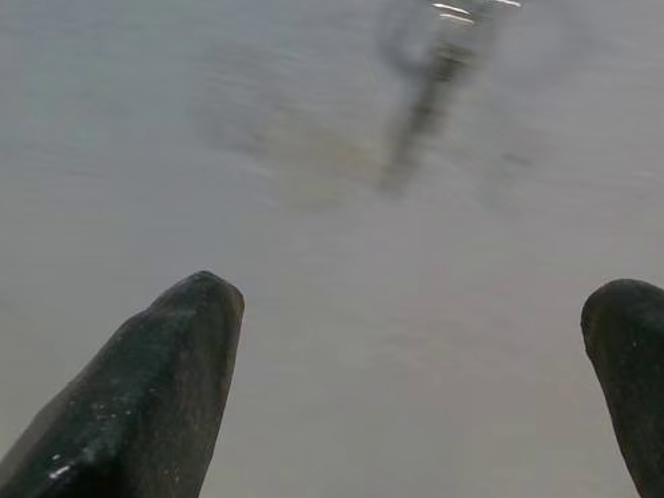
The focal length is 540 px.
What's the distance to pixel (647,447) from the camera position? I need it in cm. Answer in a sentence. The estimated depth of pixel (647,447) from the camera is 7.7 centimetres.
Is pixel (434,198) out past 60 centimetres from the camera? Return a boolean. false
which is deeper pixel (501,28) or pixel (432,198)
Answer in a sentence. From the camera's viewpoint, the farther of pixel (501,28) and pixel (432,198) is pixel (432,198).
